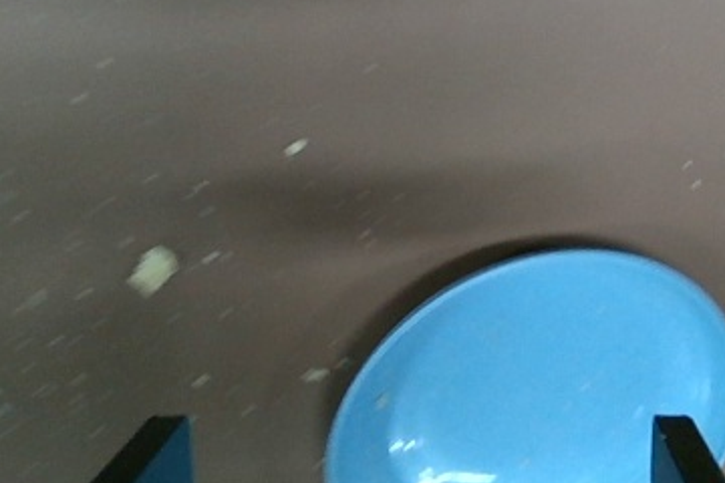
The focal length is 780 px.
the blue plate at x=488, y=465 distance from lens: 14.8 in.
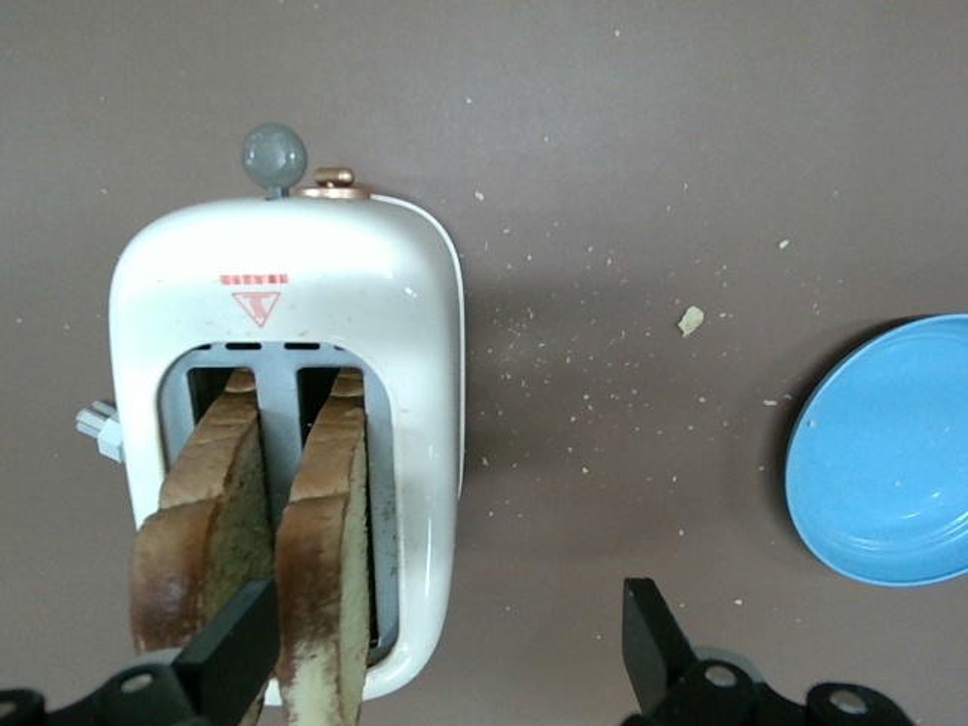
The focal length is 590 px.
the blue plate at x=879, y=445 distance from lens: 15.9 in.
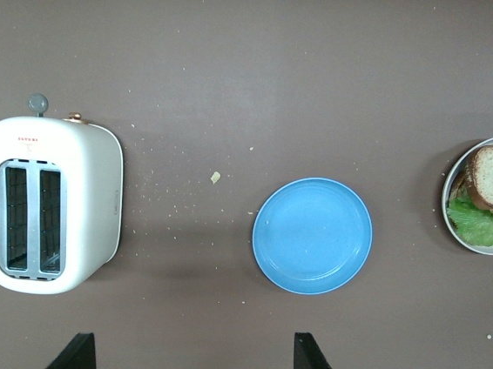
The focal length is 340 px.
the white toaster distance from lens: 17.1 in.
